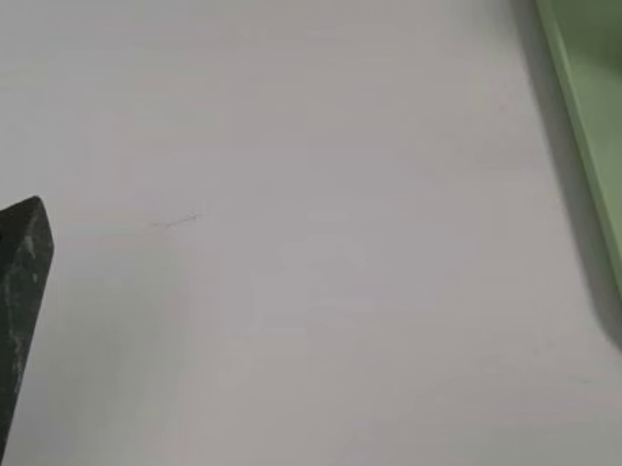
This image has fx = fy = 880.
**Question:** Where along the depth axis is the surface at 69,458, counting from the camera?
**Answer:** Somewhere near 282 mm.

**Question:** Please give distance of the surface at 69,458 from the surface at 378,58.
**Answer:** Roughly 183 mm in a straight line.

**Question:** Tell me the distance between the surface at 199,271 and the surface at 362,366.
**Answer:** Close to 65 mm.

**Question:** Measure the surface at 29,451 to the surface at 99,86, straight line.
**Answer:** Approximately 133 mm.

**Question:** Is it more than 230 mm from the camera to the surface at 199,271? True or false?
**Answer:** True.

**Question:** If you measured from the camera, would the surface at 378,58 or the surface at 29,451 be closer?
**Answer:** The surface at 29,451 is the nearer one.

